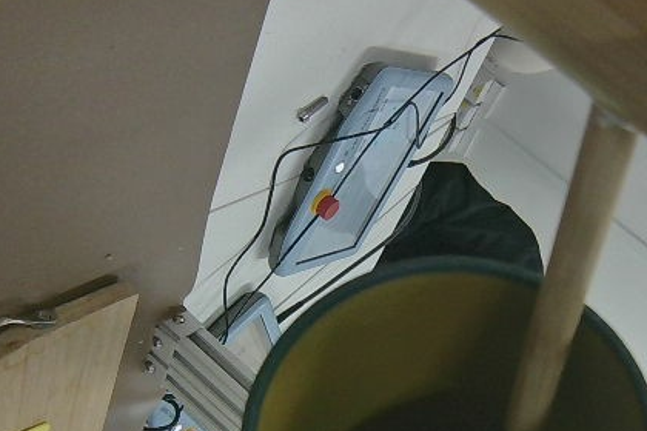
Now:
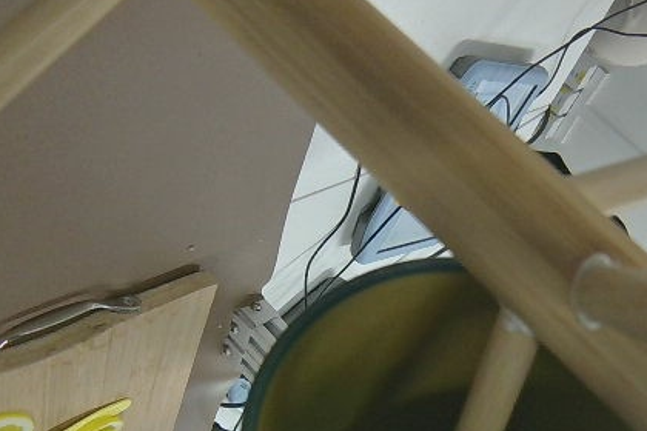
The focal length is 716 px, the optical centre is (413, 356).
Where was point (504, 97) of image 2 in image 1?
[413, 104]
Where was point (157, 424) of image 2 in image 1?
out of view
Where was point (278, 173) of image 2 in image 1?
[196, 176]
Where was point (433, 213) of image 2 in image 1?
moved
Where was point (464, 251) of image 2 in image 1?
moved
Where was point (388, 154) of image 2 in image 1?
moved
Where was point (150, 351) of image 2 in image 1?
[69, 370]
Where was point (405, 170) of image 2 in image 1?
moved
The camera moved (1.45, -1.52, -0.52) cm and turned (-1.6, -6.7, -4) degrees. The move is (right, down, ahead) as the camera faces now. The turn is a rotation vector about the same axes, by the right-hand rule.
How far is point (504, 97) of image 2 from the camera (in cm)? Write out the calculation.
Same point in image 1: (413, 104)
Lens distortion: small
With the camera's turn undone = (413, 104) rotated by (1.6, 6.7, 4) degrees = (516, 83)
Disparity in y = 83 - 97 = -14 px
Pixels from centre = 83 - 356 = -273 px
Depth = (focal length * move down - pixels from centre * move ahead) / disparity = (716 * (-1.52) - (-273) * (-0.52)) / (-14) = (-1088.32 - 141.96) / (-14) = -1230.28 / (-14) = 87.9 cm
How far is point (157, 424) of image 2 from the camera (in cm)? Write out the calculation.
Same point in image 1: out of view, so can't triangulate
Estimated depth ≈ 63.2 cm
